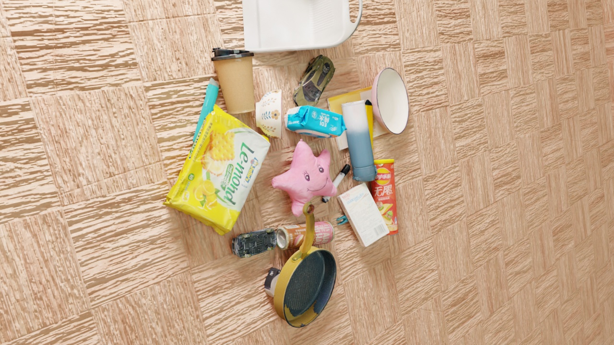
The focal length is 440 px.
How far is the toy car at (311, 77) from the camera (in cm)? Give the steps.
Edge pixels: (325, 56), (298, 106)
Physical span across the line of sight ~ 14.5 cm
Apparent span = sqrt((325 - 298)**2 + (106 - 56)**2) = 57 px
Distance from the camera = focal length * physical span / apparent span = 440 * 14.5 / 57 = 111.9 cm
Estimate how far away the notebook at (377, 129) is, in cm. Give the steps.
Edge pixels: (330, 97), (347, 147)
Physical span across the line of sight ~ 14.9 cm
Apparent span = sqrt((347 - 330)**2 + (147 - 97)**2) = 53 px
Distance from the camera = focal length * physical span / apparent span = 440 * 14.9 / 53 = 123.7 cm
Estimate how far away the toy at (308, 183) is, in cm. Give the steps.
Edge pixels: (274, 188), (327, 149)
Physical span across the line of sight ~ 16.0 cm
Apparent span = sqrt((327 - 274)**2 + (188 - 149)**2) = 66 px
Distance from the camera = focal length * physical span / apparent span = 440 * 16.0 / 66 = 106.7 cm
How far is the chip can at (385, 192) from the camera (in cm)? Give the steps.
Edge pixels: (384, 159), (389, 234)
Physical span across the line of sight ~ 21.5 cm
Apparent span = sqrt((389 - 384)**2 + (234 - 159)**2) = 75 px
Distance from the camera = focal length * physical span / apparent span = 440 * 21.5 / 75 = 126.1 cm
